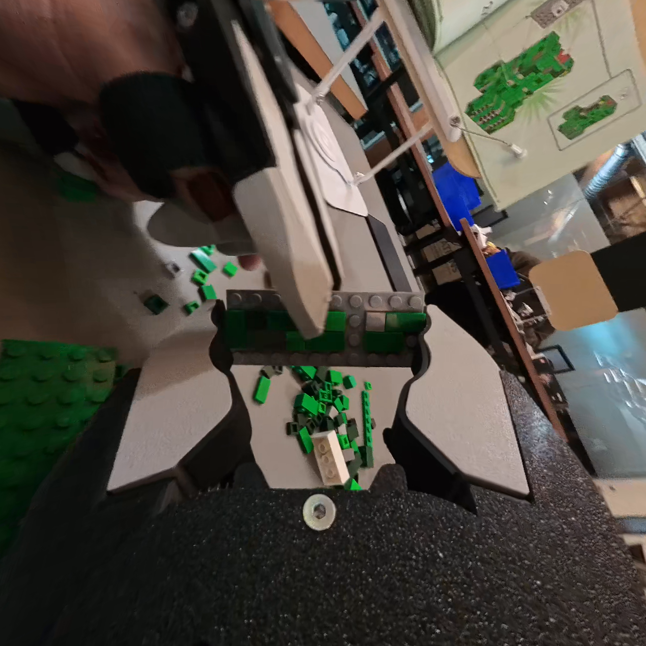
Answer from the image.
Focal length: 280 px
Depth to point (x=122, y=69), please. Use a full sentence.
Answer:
The distance from the camera to point (x=122, y=69) is 8.0 cm.
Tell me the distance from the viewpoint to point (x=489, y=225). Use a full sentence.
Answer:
The depth at point (x=489, y=225) is 231.7 cm.
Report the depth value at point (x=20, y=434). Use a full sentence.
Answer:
The image puts point (x=20, y=434) at a depth of 8.9 cm.
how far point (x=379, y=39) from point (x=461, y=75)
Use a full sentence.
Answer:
The 3D distance between point (x=379, y=39) and point (x=461, y=75) comes to 245.1 cm.
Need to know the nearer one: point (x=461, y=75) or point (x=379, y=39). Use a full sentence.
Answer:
Measured from the camera, the closer of point (x=461, y=75) and point (x=379, y=39) is point (x=461, y=75).
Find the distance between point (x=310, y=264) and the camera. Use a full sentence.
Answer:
Seen from the camera, point (x=310, y=264) lies at a depth of 9.0 cm.
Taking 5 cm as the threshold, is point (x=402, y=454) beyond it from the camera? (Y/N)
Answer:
Y
